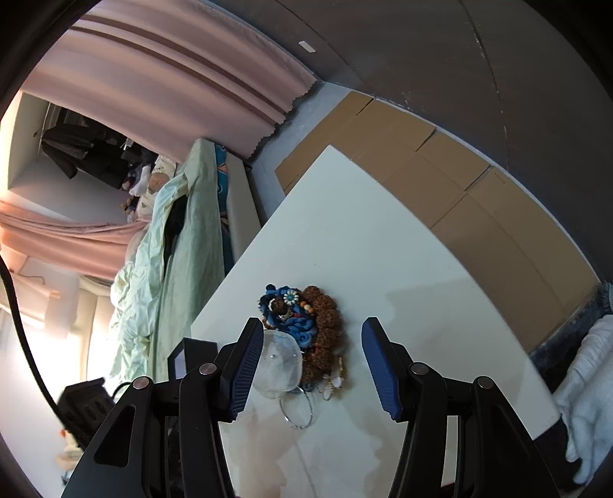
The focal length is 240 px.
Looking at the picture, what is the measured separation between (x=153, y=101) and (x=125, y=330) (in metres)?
1.347

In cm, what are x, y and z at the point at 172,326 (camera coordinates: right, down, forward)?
(-37.9, 17.4, 56.0)

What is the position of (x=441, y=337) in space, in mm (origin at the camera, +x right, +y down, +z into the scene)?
(89, 50, 137)

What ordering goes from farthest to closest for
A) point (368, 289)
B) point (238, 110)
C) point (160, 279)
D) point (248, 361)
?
point (238, 110), point (160, 279), point (368, 289), point (248, 361)

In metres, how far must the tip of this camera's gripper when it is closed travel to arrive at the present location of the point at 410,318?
0.078

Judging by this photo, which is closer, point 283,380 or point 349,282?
point 283,380

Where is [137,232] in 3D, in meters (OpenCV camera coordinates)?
(-1.431, -0.257, 1.574)

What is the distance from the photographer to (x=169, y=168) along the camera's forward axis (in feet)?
4.759

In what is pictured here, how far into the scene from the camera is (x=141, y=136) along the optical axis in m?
1.118

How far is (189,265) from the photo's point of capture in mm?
596

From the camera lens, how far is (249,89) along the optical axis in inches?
45.34

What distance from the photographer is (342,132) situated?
990 mm

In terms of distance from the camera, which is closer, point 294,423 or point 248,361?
point 248,361

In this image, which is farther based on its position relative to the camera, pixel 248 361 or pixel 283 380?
pixel 283 380

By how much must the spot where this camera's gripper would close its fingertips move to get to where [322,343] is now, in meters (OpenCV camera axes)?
(0.009, 0.028, 0.053)

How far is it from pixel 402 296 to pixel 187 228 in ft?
2.489

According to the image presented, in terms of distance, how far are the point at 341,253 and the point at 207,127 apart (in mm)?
1549

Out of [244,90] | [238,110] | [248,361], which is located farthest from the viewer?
[238,110]

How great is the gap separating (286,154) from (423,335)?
136.0 centimetres

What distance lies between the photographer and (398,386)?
67 mm

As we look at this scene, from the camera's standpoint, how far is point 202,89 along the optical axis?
1035 millimetres

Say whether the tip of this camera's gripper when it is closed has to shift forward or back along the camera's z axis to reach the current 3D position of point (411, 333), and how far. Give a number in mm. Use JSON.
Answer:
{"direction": "forward", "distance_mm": 25}

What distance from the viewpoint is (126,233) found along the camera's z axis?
1.579 meters

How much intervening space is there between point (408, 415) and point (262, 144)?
1841 mm

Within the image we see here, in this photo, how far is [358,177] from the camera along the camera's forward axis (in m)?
0.230

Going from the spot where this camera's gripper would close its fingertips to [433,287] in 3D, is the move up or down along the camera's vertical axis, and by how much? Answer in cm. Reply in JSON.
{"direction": "up", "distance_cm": 1.9}

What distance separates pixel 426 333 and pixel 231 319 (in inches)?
10.99
